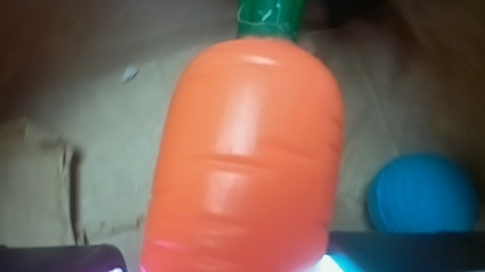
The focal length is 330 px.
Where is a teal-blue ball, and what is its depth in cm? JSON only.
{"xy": [420, 193], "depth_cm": 12.7}
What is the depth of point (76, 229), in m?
0.150
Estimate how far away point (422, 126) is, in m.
0.146
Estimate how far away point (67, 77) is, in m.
0.159
